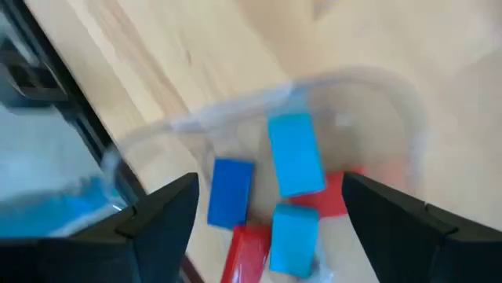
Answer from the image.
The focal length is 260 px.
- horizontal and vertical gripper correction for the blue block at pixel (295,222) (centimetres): right: 2.4, down: 7.3
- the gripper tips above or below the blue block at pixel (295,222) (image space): above
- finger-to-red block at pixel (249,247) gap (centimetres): 12.4
